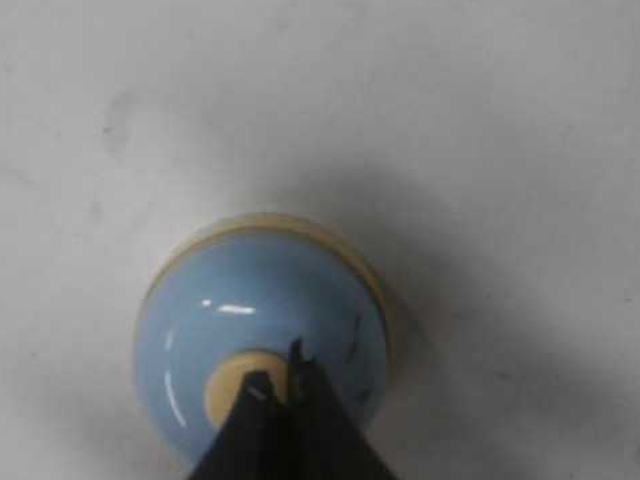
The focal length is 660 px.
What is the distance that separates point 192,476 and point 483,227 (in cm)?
10.7

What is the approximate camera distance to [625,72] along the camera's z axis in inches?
6.33

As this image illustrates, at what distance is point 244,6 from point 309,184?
0.147ft

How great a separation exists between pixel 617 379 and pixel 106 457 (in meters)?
0.133

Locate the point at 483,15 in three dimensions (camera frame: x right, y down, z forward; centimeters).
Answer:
(3.8, -5.2, 15.8)

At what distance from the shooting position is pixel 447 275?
0.553 feet

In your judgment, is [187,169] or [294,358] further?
[187,169]

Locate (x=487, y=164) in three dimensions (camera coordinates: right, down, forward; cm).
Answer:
(4.0, -1.8, 16.4)

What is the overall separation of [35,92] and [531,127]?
119mm

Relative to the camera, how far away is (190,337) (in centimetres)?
13.5

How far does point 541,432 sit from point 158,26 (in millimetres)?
139

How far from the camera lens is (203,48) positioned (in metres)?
0.158

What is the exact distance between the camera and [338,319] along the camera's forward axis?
0.137 meters

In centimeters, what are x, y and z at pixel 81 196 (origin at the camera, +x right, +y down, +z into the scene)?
(-6.0, -1.1, 16.3)

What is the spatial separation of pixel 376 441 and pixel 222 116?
9.2cm

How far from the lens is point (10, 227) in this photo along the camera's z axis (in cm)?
16.4

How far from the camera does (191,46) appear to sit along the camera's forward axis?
0.158m

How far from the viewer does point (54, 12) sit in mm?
155

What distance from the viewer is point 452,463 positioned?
17.7 cm

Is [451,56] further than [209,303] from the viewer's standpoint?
Yes

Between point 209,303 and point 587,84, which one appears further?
point 587,84
